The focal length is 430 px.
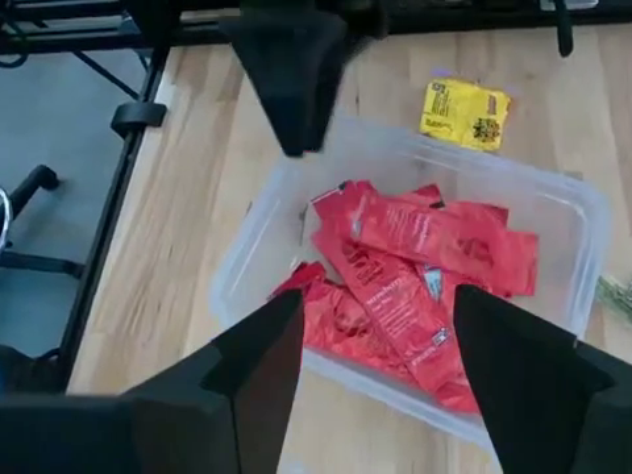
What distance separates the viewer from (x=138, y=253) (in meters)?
0.398

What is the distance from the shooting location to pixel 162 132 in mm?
446

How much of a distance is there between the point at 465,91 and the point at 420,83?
0.153ft

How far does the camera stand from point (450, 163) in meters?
0.364

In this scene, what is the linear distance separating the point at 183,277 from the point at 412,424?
222 mm

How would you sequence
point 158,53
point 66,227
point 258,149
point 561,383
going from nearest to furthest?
point 561,383
point 258,149
point 158,53
point 66,227

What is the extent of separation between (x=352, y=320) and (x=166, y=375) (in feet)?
0.833

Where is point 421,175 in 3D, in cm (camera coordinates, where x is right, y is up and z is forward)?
(9.2, 5.3, 36.6)

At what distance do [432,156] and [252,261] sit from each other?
18.2cm

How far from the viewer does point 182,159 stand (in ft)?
1.400

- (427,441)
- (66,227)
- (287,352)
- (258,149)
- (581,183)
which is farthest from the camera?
(66,227)

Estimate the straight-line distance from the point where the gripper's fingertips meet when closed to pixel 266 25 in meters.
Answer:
0.162

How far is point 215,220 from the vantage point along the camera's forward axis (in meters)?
0.392

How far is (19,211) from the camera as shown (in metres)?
1.486

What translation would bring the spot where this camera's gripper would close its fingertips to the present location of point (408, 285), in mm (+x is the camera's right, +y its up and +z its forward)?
(50, -17, 202)

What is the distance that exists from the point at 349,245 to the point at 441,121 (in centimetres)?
14.3

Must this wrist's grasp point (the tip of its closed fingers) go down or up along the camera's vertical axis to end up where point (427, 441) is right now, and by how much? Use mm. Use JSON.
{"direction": "down", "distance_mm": 120}

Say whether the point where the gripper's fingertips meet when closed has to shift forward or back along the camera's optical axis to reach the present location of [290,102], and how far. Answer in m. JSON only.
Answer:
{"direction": "forward", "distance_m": 0.112}

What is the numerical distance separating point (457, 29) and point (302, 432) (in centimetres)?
39.6

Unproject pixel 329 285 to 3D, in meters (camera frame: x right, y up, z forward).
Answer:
(0.011, -0.037, 0.327)

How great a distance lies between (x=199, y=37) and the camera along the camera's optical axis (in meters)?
0.476

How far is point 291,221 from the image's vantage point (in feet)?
1.230

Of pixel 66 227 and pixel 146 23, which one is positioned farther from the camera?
pixel 66 227

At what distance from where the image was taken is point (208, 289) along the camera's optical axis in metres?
0.369

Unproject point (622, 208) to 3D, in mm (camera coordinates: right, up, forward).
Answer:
(240, 22, 318)

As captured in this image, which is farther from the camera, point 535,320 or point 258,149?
point 258,149

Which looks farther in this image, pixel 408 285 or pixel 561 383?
pixel 408 285
